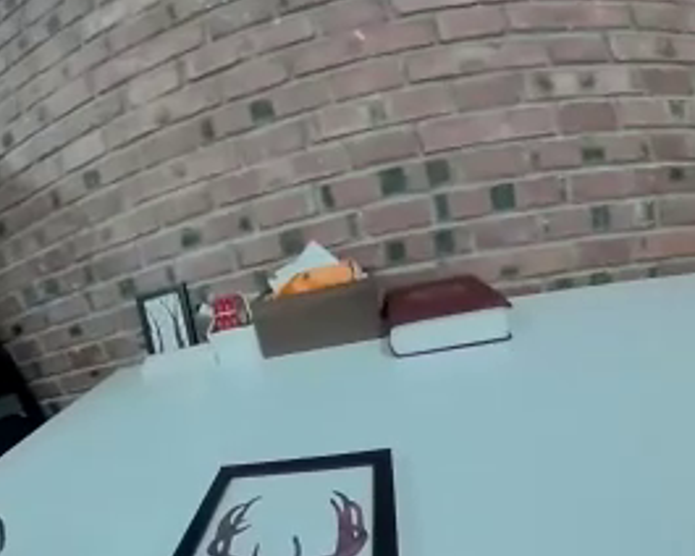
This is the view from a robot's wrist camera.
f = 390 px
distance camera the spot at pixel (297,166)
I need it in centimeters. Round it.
About 69 cm.
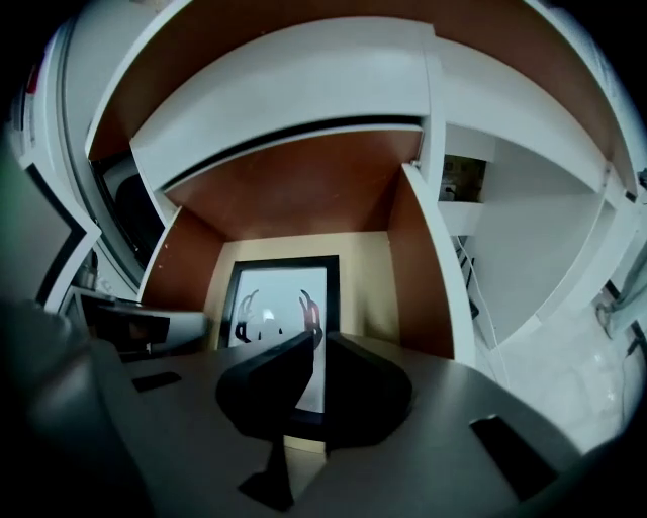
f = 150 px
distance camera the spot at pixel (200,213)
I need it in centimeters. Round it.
About 18 cm.
